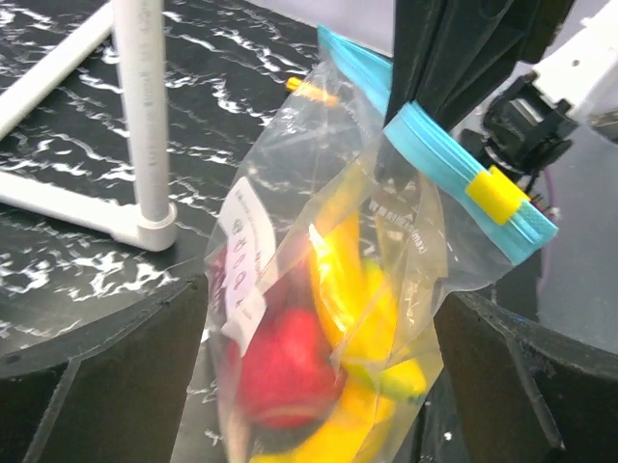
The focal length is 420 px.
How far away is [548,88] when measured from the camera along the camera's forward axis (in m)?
0.411

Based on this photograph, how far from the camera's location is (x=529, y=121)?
42.0 centimetres

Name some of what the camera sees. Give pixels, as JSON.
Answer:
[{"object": "red apple", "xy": [288, 372]}]

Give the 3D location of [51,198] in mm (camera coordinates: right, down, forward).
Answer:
(-222, -29, 366)

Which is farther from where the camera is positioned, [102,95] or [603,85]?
[102,95]

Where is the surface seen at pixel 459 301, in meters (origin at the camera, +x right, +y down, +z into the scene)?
(0.044, 0.021, 0.121)

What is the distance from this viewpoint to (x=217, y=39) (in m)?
0.591

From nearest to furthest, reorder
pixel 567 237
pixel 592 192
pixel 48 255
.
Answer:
pixel 48 255
pixel 567 237
pixel 592 192

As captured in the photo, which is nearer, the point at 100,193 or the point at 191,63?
the point at 100,193

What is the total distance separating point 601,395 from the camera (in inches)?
2.27

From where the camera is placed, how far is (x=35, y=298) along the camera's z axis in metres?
0.340

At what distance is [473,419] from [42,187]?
0.389 metres

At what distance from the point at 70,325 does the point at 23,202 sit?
11.7 cm

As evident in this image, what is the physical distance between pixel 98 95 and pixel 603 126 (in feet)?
2.525

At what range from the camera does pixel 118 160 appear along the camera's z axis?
0.435 meters

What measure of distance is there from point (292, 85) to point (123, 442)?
1.687 ft

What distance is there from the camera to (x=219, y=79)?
543mm

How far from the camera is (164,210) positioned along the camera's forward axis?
1.121 ft
